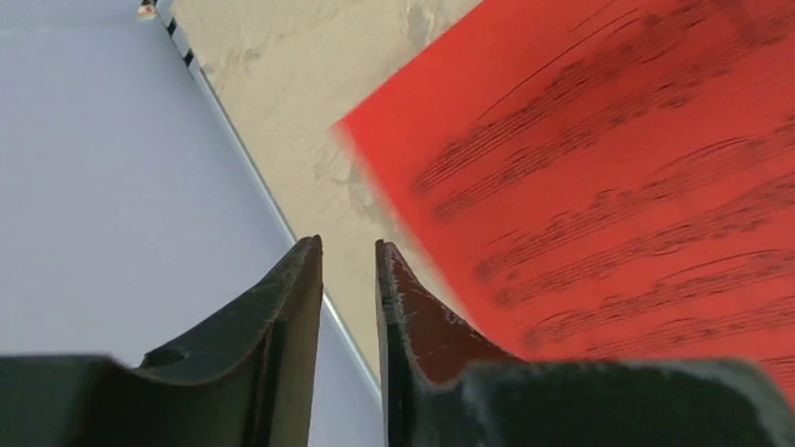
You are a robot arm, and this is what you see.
### how far is the hand from the red sheet-music page at (x=620, y=147) at the finger tips
0.112 m

